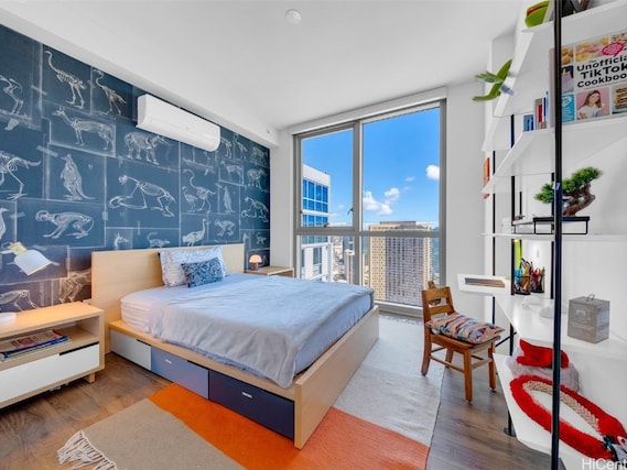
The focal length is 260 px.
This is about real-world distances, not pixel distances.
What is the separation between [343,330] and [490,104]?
253cm

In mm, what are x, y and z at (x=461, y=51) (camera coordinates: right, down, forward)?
(1446, -1794, 2537)

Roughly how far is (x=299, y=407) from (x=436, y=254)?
108 inches

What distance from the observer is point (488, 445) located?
144 cm

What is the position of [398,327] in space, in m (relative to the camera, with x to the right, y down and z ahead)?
(1.04, 1.13, 3.20)

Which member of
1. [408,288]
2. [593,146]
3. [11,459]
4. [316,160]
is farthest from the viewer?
[316,160]

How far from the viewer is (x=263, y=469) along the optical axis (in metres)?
1.34

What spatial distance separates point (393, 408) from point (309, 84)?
335 centimetres

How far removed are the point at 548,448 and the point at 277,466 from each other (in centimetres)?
119

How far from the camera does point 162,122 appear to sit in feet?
9.38

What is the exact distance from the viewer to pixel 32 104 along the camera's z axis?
215 centimetres

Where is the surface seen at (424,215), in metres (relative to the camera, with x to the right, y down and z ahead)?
(1.52, -0.27, 3.55)

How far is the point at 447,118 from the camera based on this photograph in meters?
3.23

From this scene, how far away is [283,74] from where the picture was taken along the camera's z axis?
2977 mm

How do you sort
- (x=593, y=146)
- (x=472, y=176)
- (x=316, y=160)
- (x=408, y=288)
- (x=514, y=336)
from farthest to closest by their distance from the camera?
(x=316, y=160) > (x=408, y=288) > (x=472, y=176) > (x=514, y=336) > (x=593, y=146)

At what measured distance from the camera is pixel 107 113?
261 cm

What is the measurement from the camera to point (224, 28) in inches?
91.7

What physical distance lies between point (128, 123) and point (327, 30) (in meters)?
2.19

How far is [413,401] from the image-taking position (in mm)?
1832

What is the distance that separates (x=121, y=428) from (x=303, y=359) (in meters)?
1.17

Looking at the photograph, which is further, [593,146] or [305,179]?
[305,179]

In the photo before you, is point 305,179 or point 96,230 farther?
point 305,179

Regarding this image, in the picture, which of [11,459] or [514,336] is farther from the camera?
[514,336]
